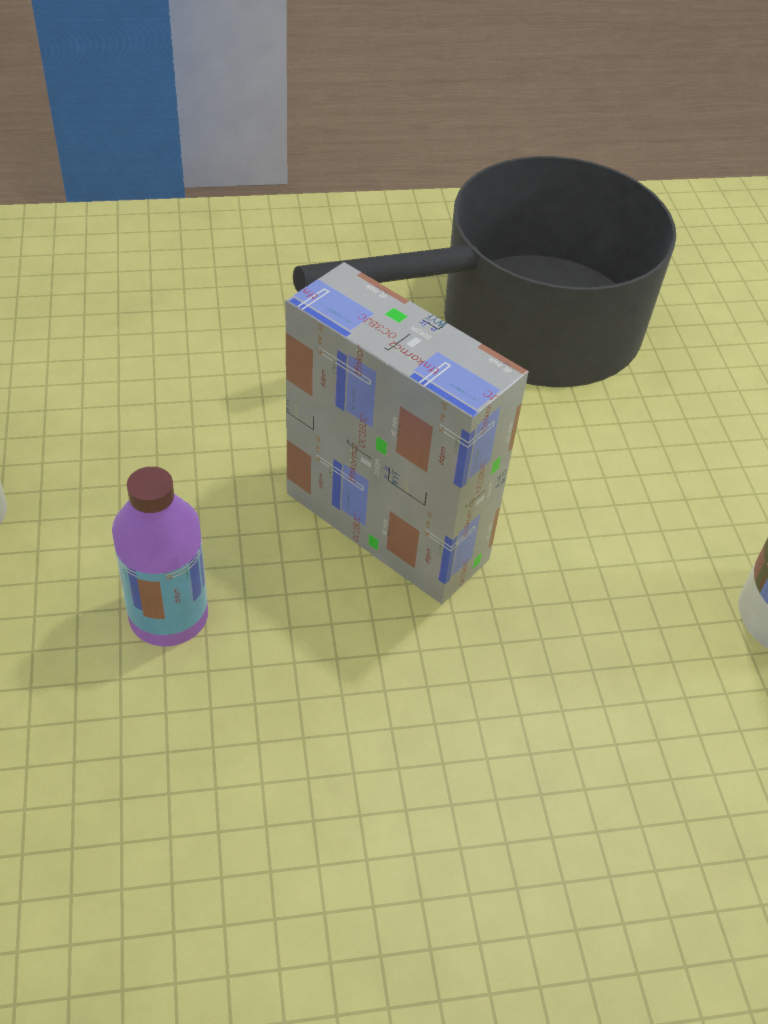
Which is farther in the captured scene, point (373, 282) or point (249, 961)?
point (373, 282)

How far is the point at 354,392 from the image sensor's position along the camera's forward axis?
0.805 metres

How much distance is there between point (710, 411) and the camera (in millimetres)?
1047

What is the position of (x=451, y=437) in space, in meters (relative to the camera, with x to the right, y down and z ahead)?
(0.044, -0.049, 0.760)

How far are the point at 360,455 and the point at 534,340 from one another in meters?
0.252

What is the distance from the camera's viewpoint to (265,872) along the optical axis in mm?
742

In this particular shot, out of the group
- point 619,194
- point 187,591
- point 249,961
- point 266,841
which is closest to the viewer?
point 249,961

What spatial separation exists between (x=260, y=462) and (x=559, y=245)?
1.342ft

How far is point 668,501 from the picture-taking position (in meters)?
0.972

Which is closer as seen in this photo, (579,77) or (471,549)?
(471,549)

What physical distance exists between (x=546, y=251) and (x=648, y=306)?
0.179 metres

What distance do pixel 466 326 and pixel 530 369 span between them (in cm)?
7.2

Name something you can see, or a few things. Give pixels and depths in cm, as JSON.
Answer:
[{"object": "box", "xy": [397, 428], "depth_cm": 79.5}]

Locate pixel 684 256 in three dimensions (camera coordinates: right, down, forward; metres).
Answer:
(0.312, -0.265, 1.197)

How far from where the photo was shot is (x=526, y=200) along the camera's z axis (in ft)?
3.695

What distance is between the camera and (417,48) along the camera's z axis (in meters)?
2.861

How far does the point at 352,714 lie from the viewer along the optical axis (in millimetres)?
821

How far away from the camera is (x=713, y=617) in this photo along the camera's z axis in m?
0.896
